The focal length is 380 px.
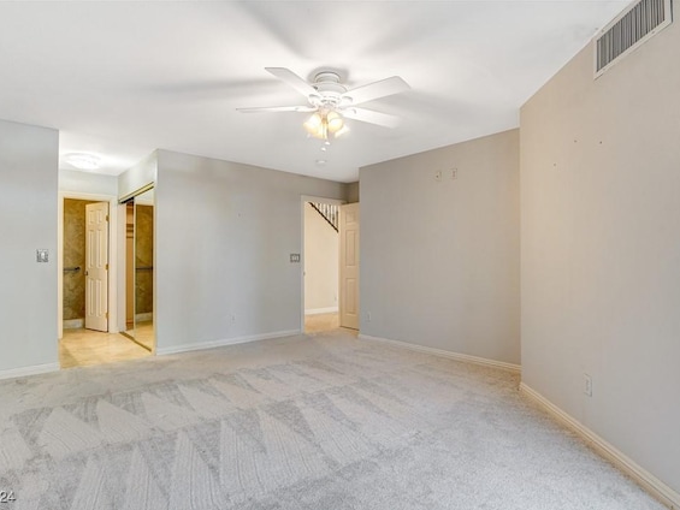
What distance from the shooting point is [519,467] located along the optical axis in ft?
7.05

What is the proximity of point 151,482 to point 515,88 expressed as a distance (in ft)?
12.2

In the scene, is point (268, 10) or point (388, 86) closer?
point (268, 10)

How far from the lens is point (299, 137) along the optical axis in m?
4.30

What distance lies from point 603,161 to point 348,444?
2.37 meters

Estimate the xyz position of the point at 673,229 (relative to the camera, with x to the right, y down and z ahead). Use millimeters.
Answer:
(1598, -125, 1836)

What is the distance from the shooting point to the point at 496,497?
1.88 m

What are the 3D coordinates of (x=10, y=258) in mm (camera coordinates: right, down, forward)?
(-3312, 29, 3692)

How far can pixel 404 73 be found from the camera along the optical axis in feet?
9.29

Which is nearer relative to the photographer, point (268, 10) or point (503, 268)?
point (268, 10)

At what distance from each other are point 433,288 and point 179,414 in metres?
3.24

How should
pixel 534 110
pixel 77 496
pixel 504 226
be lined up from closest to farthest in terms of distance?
pixel 77 496, pixel 534 110, pixel 504 226

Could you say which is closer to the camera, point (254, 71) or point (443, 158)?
point (254, 71)

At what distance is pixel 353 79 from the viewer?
2.89 meters

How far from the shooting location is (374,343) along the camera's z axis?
17.7ft

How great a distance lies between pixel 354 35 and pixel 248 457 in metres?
2.63

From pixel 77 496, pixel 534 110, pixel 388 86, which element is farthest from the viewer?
pixel 534 110

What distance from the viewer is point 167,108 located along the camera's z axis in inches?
135

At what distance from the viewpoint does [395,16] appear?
2134 millimetres

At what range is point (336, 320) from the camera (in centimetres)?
738

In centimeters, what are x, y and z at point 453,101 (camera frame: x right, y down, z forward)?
(100, -136, 335)

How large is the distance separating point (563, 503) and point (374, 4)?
272 cm

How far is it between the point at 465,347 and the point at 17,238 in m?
4.97
